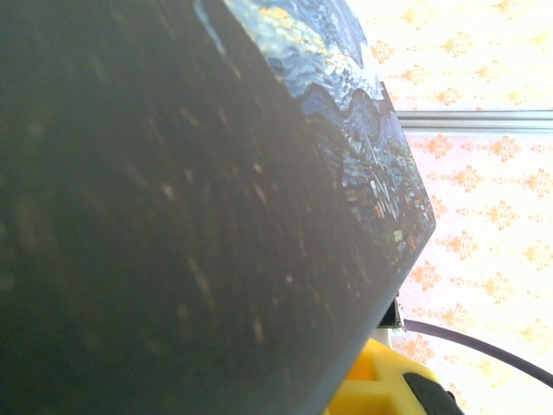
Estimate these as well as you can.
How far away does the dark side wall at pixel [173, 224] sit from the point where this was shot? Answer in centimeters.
The dark side wall at pixel [173, 224] sits about 4.6 centimeters away.
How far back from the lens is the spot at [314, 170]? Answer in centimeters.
It's 7.0 centimeters away.
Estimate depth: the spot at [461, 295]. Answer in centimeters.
64.2 centimeters.
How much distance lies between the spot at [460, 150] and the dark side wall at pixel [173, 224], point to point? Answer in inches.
My estimate is 31.6 inches.
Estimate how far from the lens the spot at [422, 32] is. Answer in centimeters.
The spot at [422, 32] sits about 54.8 centimeters away.
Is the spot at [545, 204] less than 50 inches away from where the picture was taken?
Yes.
